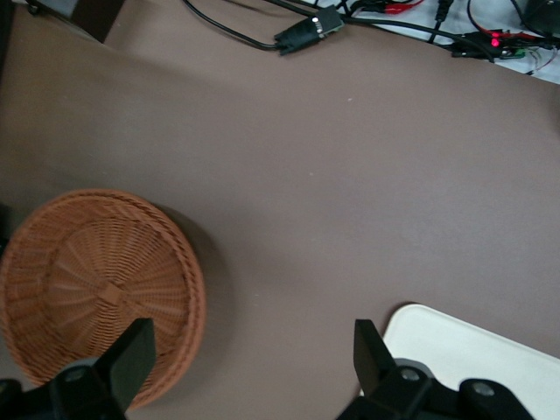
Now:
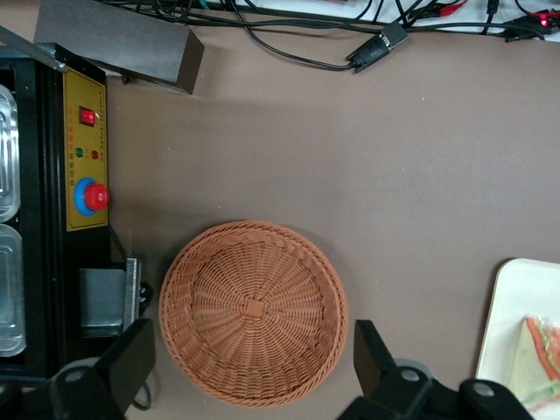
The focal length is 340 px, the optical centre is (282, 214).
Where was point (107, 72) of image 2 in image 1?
out of view
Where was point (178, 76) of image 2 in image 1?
[75, 13]
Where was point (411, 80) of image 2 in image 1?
[341, 77]
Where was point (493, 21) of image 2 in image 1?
[441, 29]
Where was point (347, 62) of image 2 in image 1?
[274, 42]
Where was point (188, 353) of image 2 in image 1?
[23, 329]
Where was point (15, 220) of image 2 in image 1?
out of view
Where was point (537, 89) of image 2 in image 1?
[477, 116]
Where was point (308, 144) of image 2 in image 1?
[214, 124]
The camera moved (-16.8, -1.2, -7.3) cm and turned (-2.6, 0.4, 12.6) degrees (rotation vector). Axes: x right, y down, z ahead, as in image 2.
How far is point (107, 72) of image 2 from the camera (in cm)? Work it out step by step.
Same point in image 1: out of view, so can't triangulate
Depth ≈ 55.6 cm
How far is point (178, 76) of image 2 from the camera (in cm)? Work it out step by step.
Same point in image 1: (75, 13)
Lens distortion: small
Without the rotation = (75, 13) rotated by (2.6, -0.4, -12.6) degrees = (25, 43)
Parallax in x = 25 - 178 = -153 px
Pixels from centre = 25 - 282 = -257 px
Depth = (focal length · move right - pixels from centre · move ahead) / parallax = (340 · (-16.8) - (-257) · (-7.3)) / (-153) = (-5712 - 1876.1) / (-153) = -7588.1 / (-153) = 49.6 cm
